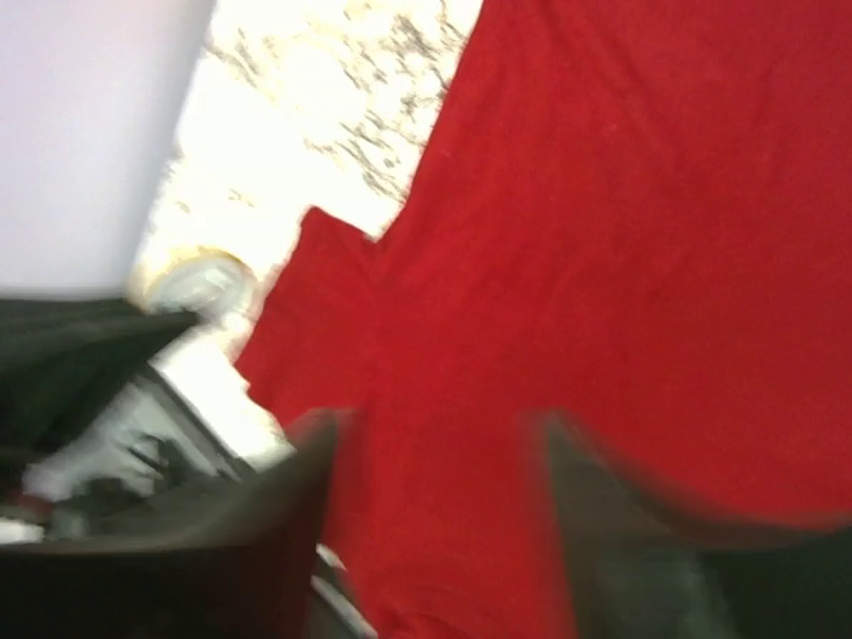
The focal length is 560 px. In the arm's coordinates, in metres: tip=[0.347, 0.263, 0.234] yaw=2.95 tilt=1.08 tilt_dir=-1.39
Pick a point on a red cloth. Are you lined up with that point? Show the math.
Red cloth: at (652, 236)
Where the gripper would land, going straight down: (657, 407)
Error right in the picture ≈ 0.002 m
Error up in the picture ≈ 0.100 m
Picture right, in the arm's axes = (cos(yaw), sin(yaw)) = (cos(2.95), sin(2.95)) = (-0.982, 0.190)
Picture up, in the arm's axes = (-sin(yaw), cos(yaw)) = (-0.190, -0.982)
Move = error right * picture right + error up * picture up = 0.002 * (-0.982, 0.190) + 0.100 * (-0.190, -0.982) = (-0.021, -0.098) m
Target = tip + move = (0.347, 0.263) + (-0.021, -0.098) = (0.326, 0.165) m
Length of the move = sqrt((-0.021)^2 + (-0.098)^2) = 0.100 m
Lined up (within 0.02 m)? 0.100 >= 0.02, so no
